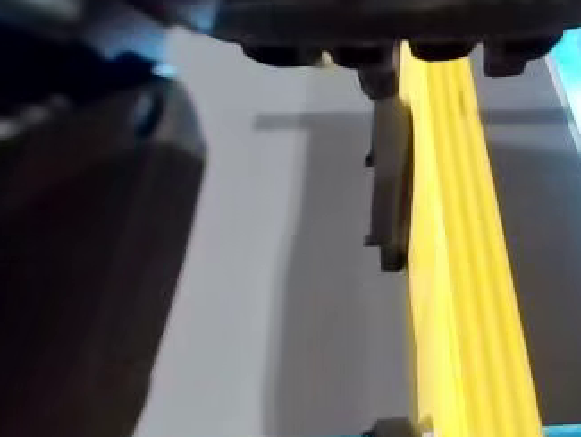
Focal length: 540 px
<question>I'm wondering how far the spot at (120,310) is from the spot at (93,176). [centimetres] Roughly is fine.</question>
<answer>2 centimeters</answer>
<question>distance the spot at (92,167) and the spot at (34,326)
[centimetres] Roughly is fine.</question>
<answer>2 centimeters</answer>
<question>The spot at (92,167) is how far from the camera? [centimetres] Roughly is fine.</question>
<answer>6 centimeters</answer>
<question>What's the distance to the spot at (129,122) from the camera position? [centimetres] Roughly is fine.</question>
<answer>7 centimeters</answer>
<question>What's the range from the camera to the spot at (34,326)? [centimetres] Roughly is fine.</question>
<answer>6 centimeters</answer>
<question>i need the depth for the spot at (93,176)
[centimetres] Roughly is fine.</question>
<answer>6 centimeters</answer>
<question>i need the depth for the spot at (120,310)
[centimetres] Roughly is fine.</question>
<answer>7 centimeters</answer>
